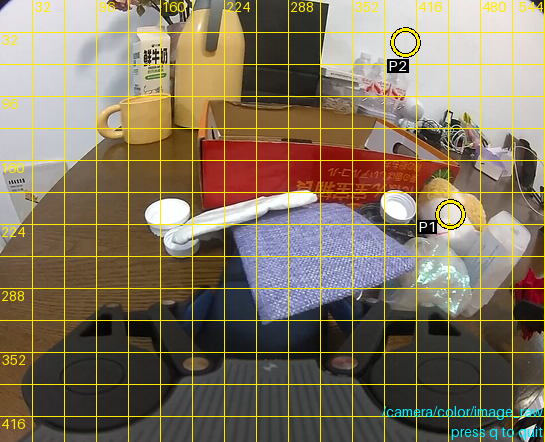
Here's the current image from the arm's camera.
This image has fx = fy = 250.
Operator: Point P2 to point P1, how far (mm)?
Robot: 730 mm
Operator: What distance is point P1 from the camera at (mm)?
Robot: 208 mm
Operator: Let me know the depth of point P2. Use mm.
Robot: 570 mm
